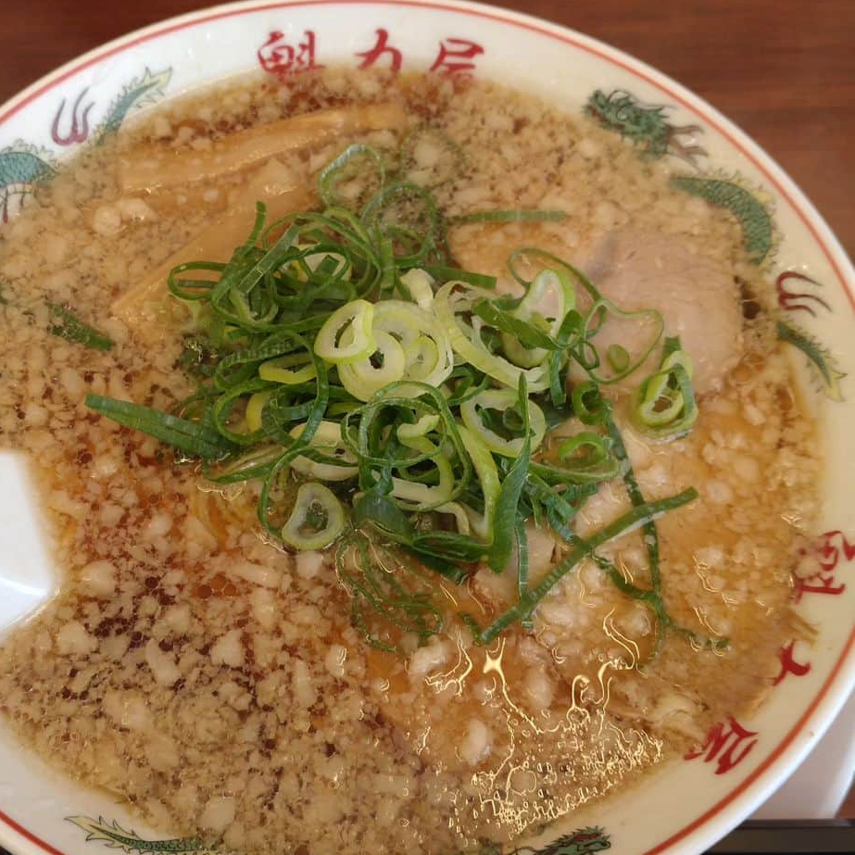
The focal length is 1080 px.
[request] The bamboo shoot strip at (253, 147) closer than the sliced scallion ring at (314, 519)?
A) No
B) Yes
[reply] A
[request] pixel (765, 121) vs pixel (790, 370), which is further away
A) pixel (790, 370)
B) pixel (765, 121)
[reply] B
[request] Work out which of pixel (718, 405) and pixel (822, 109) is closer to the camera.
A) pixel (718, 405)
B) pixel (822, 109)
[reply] A
